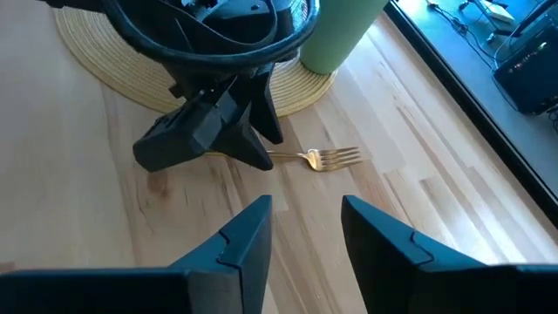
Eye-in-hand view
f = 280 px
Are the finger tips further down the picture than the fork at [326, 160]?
Yes
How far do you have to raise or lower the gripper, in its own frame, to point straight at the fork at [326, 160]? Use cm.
Down by 5.9 cm
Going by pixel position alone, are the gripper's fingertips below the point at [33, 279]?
No
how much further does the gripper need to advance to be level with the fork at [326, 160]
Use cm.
Around 20.0 cm
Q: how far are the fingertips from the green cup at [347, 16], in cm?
Around 26.7 cm
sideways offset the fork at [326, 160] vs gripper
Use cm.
Right by 3.6 cm
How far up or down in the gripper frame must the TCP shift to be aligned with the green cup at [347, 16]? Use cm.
Up by 9.2 cm
